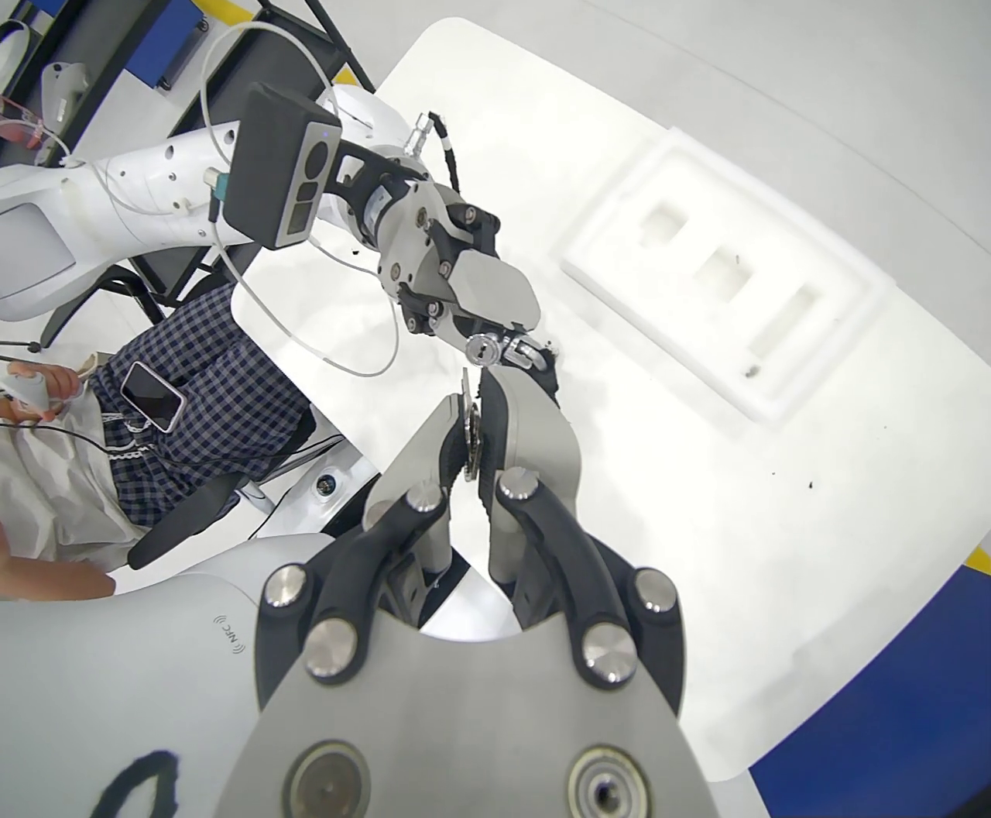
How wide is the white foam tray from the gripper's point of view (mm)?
about 219 mm

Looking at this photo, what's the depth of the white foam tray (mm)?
about 420 mm

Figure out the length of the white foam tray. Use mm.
about 328 mm

